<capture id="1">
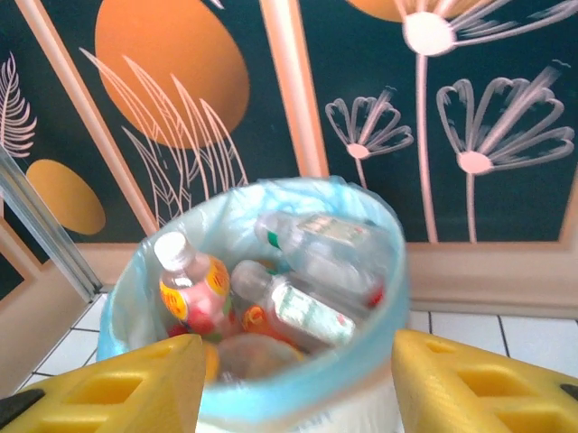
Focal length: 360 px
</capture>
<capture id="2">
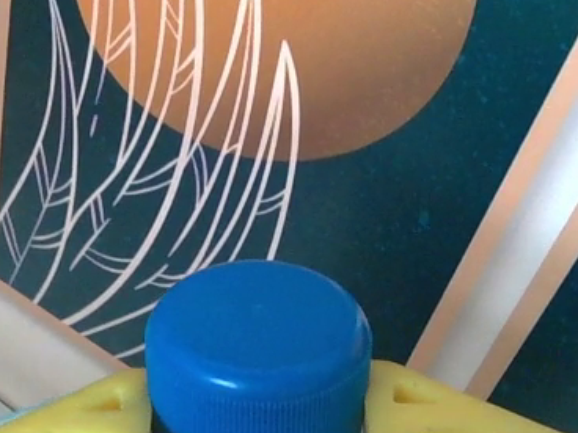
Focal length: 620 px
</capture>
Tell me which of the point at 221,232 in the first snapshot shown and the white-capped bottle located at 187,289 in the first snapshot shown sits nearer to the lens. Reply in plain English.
Going with the white-capped bottle located at 187,289 in the first snapshot shown.
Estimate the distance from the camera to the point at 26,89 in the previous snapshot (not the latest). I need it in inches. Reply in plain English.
Close to 22.6 inches.
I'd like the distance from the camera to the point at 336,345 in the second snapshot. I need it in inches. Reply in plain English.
I'd say 3.0 inches.
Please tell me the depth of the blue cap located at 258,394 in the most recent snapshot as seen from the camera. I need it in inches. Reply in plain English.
2.8 inches or so.
